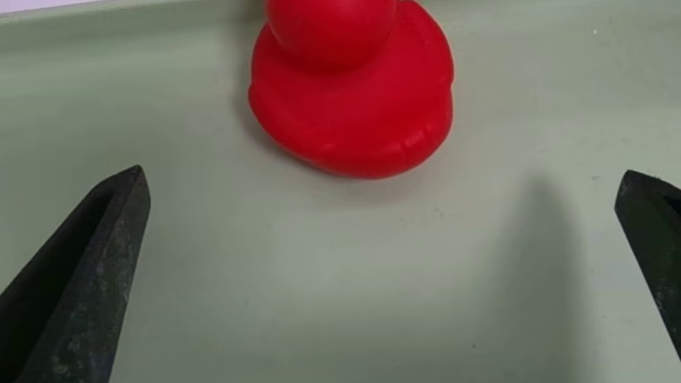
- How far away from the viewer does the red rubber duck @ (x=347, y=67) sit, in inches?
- 5.3 in
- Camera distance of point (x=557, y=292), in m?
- 0.145 m
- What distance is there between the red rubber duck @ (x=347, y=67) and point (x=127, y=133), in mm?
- 62 mm
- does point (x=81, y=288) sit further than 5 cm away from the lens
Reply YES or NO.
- YES
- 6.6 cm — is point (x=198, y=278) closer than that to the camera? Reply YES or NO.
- NO
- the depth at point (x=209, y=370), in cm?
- 14.0 cm
